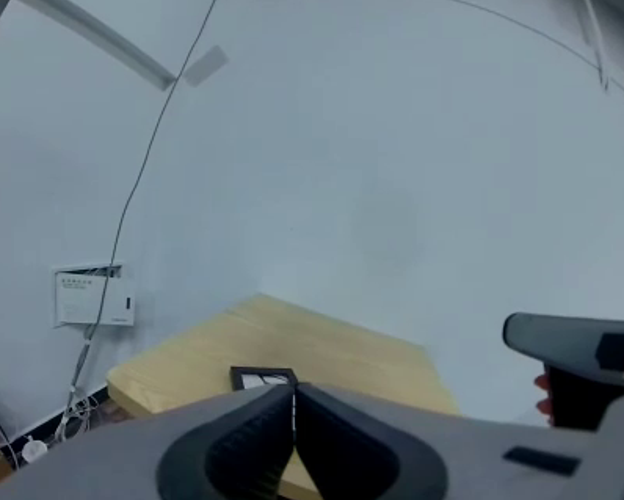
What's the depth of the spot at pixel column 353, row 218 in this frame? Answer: 757 millimeters
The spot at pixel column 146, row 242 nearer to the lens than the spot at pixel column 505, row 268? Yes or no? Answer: No
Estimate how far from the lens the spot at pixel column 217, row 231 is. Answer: 826 millimeters
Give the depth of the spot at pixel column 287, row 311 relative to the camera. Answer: 708 millimeters
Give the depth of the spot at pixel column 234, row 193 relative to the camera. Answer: 811 millimeters
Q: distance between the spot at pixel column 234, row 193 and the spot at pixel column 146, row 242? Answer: 459 millimeters
